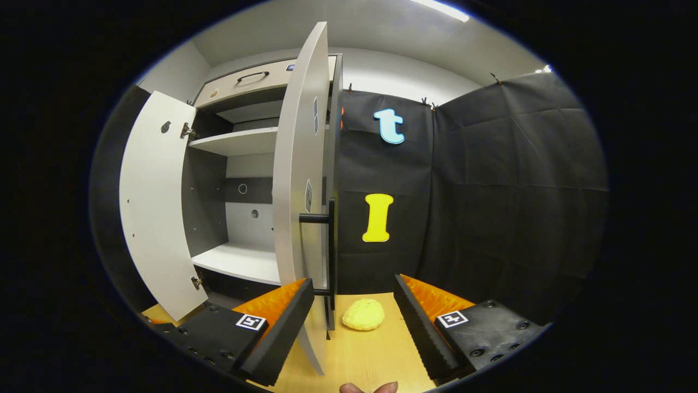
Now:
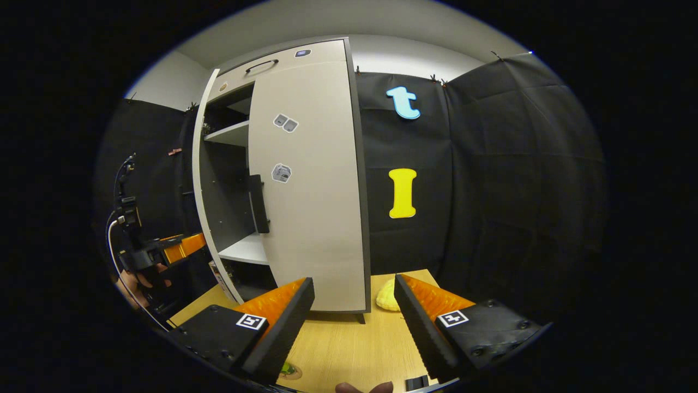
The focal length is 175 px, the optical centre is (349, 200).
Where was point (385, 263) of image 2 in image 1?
[354, 284]
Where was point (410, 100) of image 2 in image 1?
[396, 124]
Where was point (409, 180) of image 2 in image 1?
[385, 206]
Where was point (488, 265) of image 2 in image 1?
[459, 291]
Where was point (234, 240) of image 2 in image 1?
[206, 249]
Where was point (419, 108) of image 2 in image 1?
[404, 132]
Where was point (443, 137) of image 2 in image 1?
[425, 163]
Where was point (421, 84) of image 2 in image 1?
[410, 108]
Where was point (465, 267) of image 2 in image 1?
hidden
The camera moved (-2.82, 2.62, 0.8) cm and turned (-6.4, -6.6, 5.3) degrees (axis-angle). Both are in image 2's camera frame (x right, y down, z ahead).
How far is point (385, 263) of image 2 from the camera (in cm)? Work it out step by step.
In image 1: (354, 284)
Lens distortion: too large to triangulate
Estimated depth ≈ 105.5 cm
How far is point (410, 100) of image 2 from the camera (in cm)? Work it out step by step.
In image 1: (396, 124)
Lens distortion: too large to triangulate
Estimated depth ≈ 94.3 cm
